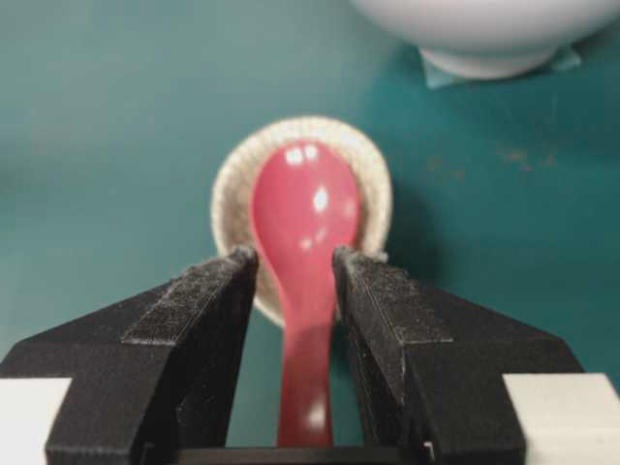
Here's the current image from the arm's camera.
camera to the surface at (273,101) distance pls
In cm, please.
Somewhere near 29.3cm.
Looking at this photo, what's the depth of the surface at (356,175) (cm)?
Its depth is about 22.5cm.
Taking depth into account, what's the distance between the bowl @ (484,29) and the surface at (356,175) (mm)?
Roughly 67mm in a straight line.
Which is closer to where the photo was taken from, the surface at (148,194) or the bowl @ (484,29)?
Closer: the bowl @ (484,29)
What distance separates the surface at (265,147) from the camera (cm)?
24.2cm.
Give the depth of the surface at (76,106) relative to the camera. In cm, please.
About 31.5cm.
